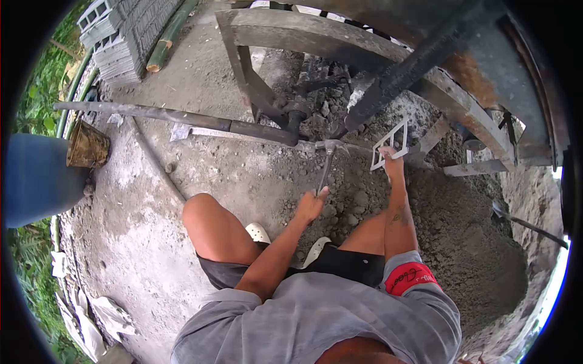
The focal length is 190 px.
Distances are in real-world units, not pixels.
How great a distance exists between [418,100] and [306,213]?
100.4 centimetres

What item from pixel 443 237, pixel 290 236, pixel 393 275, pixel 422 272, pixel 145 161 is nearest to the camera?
pixel 422 272

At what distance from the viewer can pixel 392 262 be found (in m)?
0.34

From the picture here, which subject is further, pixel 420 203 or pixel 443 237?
pixel 420 203

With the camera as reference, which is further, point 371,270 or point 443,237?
point 443,237

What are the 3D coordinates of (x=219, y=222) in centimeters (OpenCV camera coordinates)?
(-16.1, 6.9, 39.9)

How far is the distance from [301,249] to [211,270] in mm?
445

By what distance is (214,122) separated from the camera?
0.53 metres

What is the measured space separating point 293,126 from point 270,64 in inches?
18.15

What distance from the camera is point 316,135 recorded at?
72.3 centimetres

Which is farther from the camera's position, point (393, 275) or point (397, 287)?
point (393, 275)

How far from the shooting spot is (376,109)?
335 millimetres

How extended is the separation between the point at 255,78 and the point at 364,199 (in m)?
0.62

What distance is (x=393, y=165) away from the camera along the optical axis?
488mm

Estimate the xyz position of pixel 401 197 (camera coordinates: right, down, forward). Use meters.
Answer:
(0.294, 0.014, 0.431)

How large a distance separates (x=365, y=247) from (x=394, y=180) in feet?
0.68

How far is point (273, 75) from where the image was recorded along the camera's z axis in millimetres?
751

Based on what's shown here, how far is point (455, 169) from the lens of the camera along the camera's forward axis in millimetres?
677

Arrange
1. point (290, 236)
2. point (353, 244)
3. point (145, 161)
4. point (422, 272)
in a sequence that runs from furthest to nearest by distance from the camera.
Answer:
point (145, 161) → point (353, 244) → point (290, 236) → point (422, 272)

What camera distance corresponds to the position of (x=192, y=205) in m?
0.39

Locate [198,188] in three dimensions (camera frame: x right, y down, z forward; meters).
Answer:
(-0.407, -0.016, 0.760)

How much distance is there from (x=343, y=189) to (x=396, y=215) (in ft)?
1.30

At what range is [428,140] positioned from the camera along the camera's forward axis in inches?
26.34
